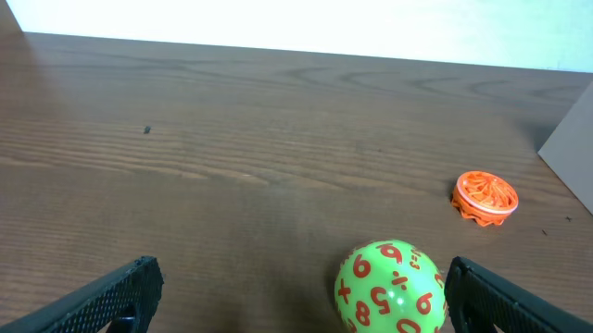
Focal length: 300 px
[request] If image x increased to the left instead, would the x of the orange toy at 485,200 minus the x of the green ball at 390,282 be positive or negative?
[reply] negative
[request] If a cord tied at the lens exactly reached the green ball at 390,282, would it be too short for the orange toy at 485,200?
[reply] yes
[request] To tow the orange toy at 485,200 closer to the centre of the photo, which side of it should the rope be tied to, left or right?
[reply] left
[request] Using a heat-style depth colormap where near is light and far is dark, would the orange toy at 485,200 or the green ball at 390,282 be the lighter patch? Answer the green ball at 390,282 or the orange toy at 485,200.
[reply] the green ball
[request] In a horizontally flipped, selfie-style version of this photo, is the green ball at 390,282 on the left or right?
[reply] left
